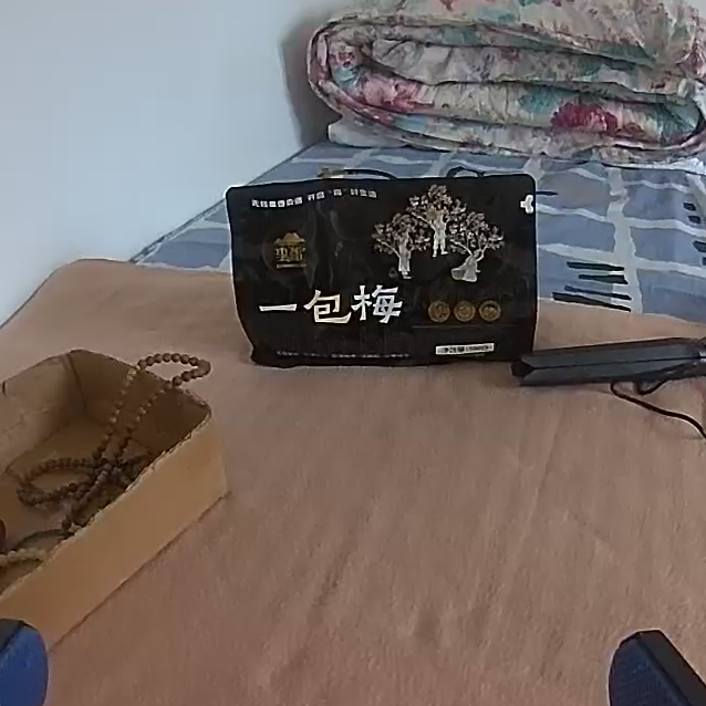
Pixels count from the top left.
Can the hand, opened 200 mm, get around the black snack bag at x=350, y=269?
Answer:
yes
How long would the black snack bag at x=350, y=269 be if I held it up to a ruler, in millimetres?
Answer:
231 mm
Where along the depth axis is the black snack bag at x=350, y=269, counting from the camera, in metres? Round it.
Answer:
0.51 m
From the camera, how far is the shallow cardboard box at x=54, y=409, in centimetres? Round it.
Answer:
49 cm
